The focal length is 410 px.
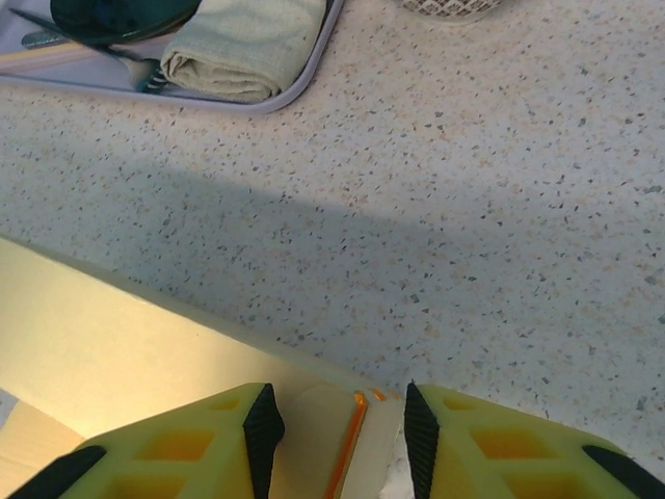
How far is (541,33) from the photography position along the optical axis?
0.228 metres

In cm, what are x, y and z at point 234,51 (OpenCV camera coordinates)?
(-5.7, -11.5, 23.0)

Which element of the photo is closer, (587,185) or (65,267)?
(65,267)

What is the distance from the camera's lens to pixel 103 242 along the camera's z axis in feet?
0.824

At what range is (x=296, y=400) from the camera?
0.094 metres

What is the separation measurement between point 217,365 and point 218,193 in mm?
160

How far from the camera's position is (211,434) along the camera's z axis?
0.068 metres

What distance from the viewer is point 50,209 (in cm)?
27.2

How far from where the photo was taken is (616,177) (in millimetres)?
192

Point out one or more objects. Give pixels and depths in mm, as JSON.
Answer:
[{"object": "box", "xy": [358, 438], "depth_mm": 90}]

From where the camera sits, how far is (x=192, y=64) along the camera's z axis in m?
0.246

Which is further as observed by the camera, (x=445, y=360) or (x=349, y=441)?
(x=445, y=360)

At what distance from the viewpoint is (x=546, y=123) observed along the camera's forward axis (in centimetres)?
21.0

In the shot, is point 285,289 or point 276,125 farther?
point 276,125

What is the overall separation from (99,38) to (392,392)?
1.019 ft

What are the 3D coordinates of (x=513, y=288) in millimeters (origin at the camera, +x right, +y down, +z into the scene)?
(83, 16, 186)

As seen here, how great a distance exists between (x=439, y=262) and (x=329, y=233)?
0.059 m

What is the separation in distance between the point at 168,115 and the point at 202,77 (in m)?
0.044
